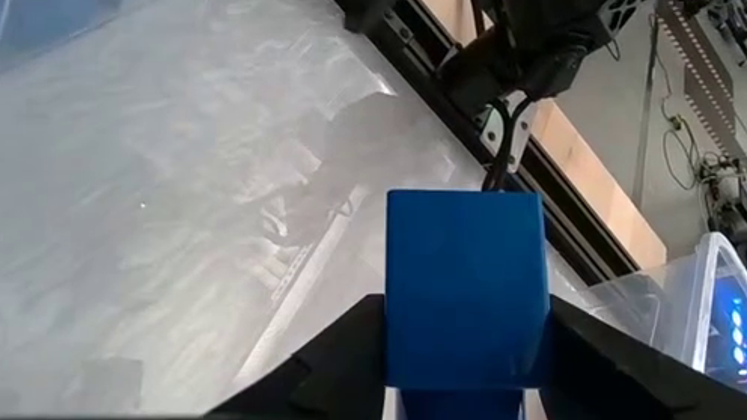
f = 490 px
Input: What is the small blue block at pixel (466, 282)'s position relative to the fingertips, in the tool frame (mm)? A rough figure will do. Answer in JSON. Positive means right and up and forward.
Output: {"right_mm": 1, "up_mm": 14, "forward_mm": -11}
